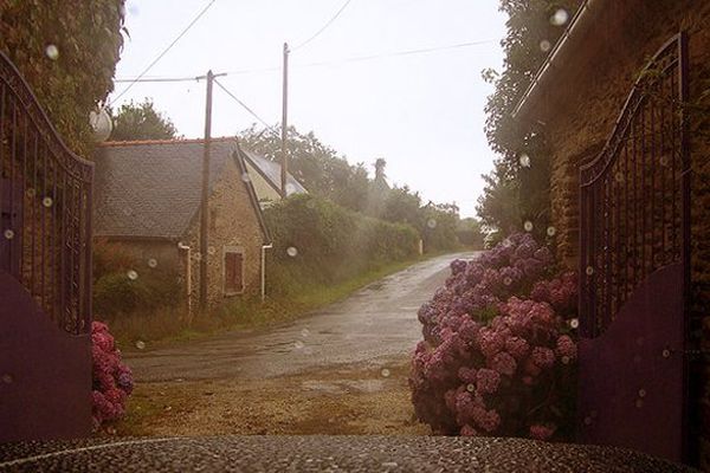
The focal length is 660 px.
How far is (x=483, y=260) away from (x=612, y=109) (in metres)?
2.54

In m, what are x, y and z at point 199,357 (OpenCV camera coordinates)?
(-2.76, 2.15, 11.79)

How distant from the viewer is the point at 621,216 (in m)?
5.76

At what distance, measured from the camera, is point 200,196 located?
19.7 meters

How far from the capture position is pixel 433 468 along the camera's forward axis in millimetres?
1267

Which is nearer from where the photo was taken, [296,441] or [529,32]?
[296,441]

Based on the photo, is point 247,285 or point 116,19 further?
point 247,285

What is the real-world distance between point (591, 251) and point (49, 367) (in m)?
3.89

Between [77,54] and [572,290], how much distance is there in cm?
493

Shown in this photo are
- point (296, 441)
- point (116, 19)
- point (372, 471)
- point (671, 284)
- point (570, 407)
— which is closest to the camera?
point (372, 471)

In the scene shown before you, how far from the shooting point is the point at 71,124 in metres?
5.92

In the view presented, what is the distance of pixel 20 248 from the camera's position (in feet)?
14.2

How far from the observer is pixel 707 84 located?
12.0 feet

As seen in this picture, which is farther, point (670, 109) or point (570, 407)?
point (570, 407)

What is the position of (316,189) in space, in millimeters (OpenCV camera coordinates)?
(-2967, -3606, 51281)

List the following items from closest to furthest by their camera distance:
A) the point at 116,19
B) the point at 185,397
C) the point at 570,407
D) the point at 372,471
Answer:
the point at 372,471 < the point at 570,407 < the point at 116,19 < the point at 185,397

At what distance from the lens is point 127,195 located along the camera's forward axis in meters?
20.6

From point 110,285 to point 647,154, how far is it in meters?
13.8

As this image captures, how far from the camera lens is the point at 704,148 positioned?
12.5 ft

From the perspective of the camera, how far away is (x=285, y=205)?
2494cm

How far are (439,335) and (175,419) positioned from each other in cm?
285

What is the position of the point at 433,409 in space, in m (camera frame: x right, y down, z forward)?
(0.69, 1.52, 5.84)

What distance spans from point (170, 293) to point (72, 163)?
1305cm
